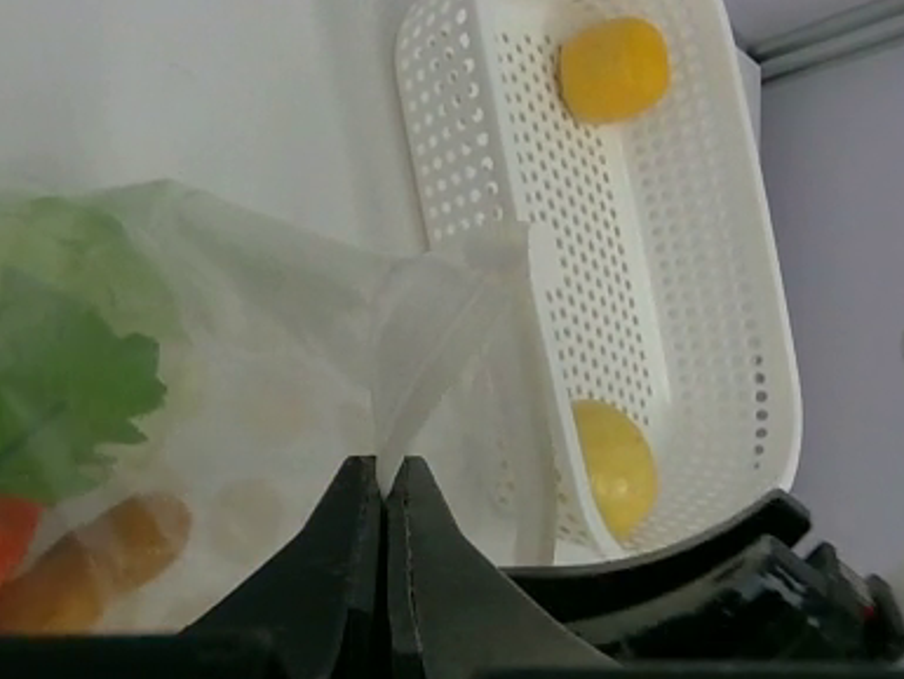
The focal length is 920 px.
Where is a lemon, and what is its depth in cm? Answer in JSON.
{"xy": [614, 62], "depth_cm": 53.7}
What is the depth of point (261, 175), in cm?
42.1
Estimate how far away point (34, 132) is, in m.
0.35
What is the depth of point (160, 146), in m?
0.39
